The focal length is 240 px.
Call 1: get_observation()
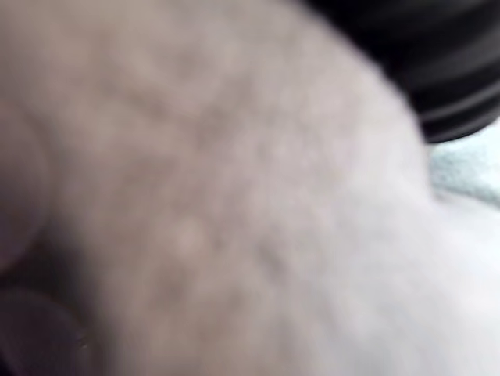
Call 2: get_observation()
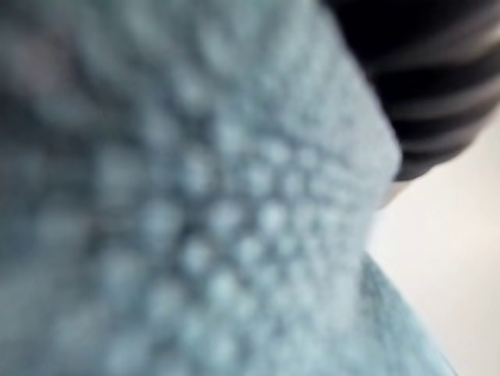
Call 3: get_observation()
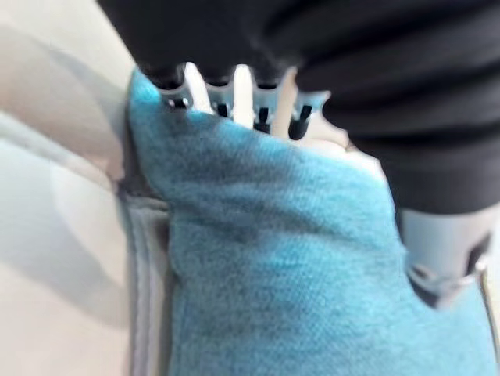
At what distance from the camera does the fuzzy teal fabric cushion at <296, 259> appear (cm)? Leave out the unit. 9.6
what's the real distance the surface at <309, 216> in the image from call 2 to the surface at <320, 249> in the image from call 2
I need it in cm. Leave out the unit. 1.0
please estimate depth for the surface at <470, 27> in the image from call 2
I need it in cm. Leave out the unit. 4.9
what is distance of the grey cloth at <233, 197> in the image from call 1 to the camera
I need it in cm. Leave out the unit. 6.2
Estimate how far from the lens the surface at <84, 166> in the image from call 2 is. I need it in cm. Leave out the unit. 6.6
